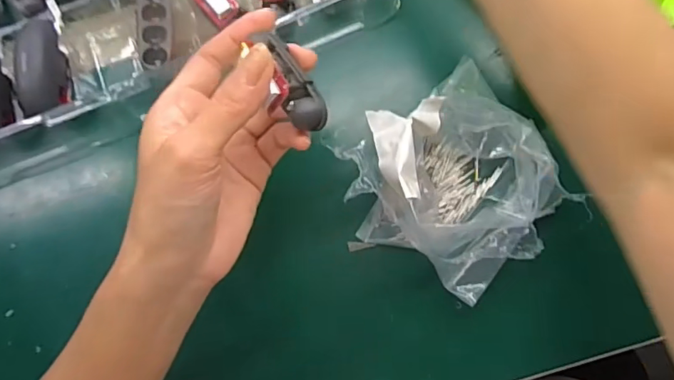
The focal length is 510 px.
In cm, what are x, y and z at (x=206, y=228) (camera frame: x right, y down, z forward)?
(-6.4, 1.9, 25.6)

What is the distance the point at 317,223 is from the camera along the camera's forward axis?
360mm

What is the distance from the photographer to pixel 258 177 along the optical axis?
300mm

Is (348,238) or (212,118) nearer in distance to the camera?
(212,118)

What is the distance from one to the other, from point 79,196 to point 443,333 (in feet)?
0.92

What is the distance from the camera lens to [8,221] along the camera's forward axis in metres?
0.38

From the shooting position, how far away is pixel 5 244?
382mm

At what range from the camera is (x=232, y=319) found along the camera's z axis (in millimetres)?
351

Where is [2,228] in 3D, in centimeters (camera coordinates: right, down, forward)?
(-24.2, 2.7, 38.2)

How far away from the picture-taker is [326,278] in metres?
0.36

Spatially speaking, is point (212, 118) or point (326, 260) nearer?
point (212, 118)

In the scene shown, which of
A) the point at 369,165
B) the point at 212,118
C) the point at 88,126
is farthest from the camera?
the point at 88,126

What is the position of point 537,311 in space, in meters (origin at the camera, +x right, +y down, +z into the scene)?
(0.136, 0.083, 0.343)

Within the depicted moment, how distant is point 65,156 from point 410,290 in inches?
10.59

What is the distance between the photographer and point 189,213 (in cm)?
24.4

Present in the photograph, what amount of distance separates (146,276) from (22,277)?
185 millimetres

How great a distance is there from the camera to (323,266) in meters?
0.36

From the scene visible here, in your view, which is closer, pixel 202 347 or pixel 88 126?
pixel 202 347

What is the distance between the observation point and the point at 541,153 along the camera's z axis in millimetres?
334

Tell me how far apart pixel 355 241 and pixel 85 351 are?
17.4 centimetres

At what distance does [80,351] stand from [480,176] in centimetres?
26.6

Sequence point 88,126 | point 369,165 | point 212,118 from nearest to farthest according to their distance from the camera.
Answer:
point 212,118 → point 369,165 → point 88,126

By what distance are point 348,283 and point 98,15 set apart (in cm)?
28.0
